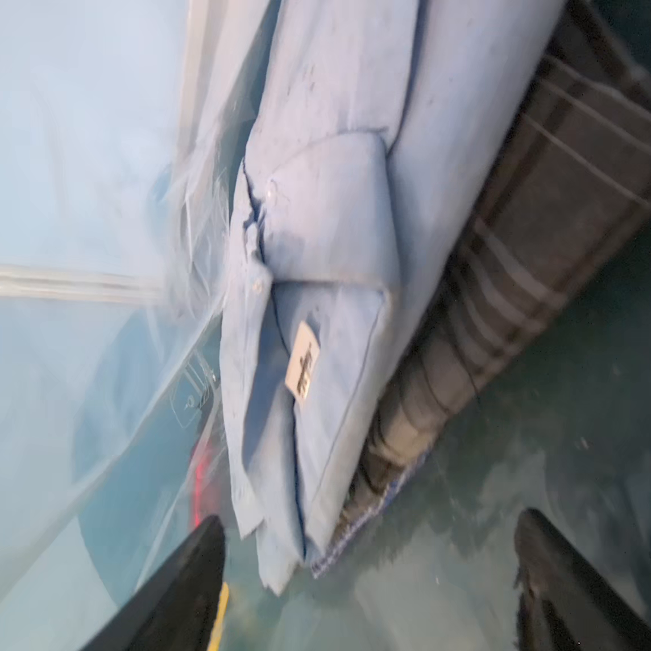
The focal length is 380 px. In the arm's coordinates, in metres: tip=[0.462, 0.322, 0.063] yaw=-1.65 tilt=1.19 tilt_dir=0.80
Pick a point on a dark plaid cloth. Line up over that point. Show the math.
Dark plaid cloth: pixel (550, 236)
Going straight down, the gripper lands at: (500, 529)
Gap right in the image ≈ 0.037 m
Gap up in the image ≈ 0.070 m
Image right, in the arm's axes = (cos(yaw), sin(yaw)) = (cos(-1.65), sin(-1.65)) = (-0.079, -0.997)
Image up, in the arm's axes = (-sin(yaw), cos(yaw)) = (0.997, -0.079)
Move = gap right * image right + gap up * image up = 0.037 * (-0.079, -0.997) + 0.070 * (0.997, -0.079) = (0.067, -0.042) m
Target = tip + move = (0.462, 0.322) + (0.067, -0.042) = (0.529, 0.280) m
Distance to move = sqrt(0.067^2 + (-0.042)^2) = 0.079 m
Already lined up (within 0.02 m)? 0.079 >= 0.02, so no
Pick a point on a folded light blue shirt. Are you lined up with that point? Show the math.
Folded light blue shirt: pixel (326, 296)
Going straight down, the gripper lands at: (500, 529)
Gap right in the image ≈ -0.030 m
Gap up in the image ≈ 0.069 m
Image right, in the arm's axes = (cos(yaw), sin(yaw)) = (cos(-1.65), sin(-1.65)) = (-0.079, -0.997)
Image up, in the arm's axes = (-sin(yaw), cos(yaw)) = (0.997, -0.079)
Move = gap right * image right + gap up * image up = -0.030 * (-0.079, -0.997) + 0.069 * (0.997, -0.079) = (0.071, 0.024) m
Target = tip + move = (0.462, 0.322) + (0.071, 0.024) = (0.533, 0.346) m
Distance to move = sqrt(0.071^2 + 0.024^2) = 0.075 m
Lined up (within 0.02 m)? 0.075 >= 0.02, so no
